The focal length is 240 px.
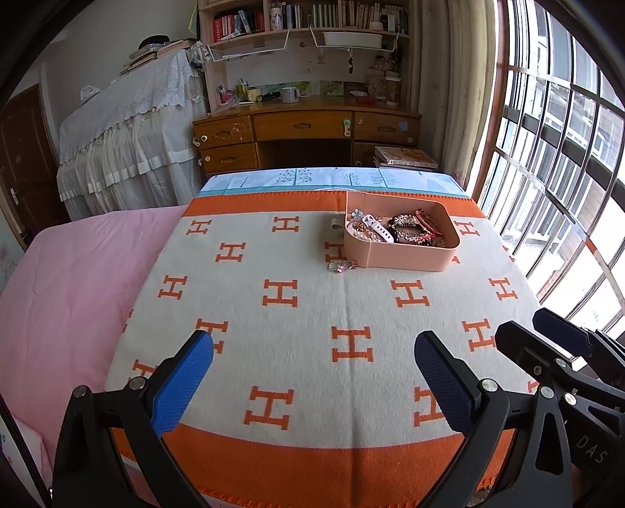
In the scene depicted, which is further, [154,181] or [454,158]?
[154,181]

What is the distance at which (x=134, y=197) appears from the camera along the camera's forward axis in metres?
1.200

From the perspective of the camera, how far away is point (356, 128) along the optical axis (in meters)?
1.020

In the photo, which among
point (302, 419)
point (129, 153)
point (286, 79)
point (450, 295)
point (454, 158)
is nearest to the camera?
point (302, 419)

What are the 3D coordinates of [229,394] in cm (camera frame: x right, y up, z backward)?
(-8.7, -13.9, -22.0)

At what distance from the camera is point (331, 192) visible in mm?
483

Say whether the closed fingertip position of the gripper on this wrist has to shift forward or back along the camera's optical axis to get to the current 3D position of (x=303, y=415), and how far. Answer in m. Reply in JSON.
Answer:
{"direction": "forward", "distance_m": 0.075}

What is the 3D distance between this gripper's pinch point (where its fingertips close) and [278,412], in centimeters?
14.1

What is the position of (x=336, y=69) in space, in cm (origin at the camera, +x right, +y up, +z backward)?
(16.8, 126.7, -117.2)

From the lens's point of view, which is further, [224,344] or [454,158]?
[454,158]

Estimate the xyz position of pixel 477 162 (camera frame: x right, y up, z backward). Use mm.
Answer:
(590, 365, -646)

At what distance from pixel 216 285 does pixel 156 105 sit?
4.292ft

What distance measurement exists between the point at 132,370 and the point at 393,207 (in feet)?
1.579

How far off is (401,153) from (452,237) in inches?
29.55

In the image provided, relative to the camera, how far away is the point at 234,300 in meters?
0.308

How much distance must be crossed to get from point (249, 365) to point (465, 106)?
920 millimetres

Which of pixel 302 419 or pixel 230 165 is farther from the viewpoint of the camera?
pixel 230 165

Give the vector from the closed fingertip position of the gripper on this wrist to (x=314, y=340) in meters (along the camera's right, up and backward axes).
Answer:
(0.004, -0.051, -0.134)

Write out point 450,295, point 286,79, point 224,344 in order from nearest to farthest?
point 224,344 → point 450,295 → point 286,79

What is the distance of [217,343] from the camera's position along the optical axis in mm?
264

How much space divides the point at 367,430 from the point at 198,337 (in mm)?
192

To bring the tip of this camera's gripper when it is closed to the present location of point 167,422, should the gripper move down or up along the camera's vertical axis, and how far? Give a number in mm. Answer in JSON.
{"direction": "down", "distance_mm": 19}

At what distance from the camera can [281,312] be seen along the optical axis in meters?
0.293

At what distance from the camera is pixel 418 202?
38.0 centimetres

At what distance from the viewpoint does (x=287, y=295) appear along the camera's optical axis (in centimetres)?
31.0

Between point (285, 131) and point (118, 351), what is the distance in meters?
1.143

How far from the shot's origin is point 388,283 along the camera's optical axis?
0.315 m
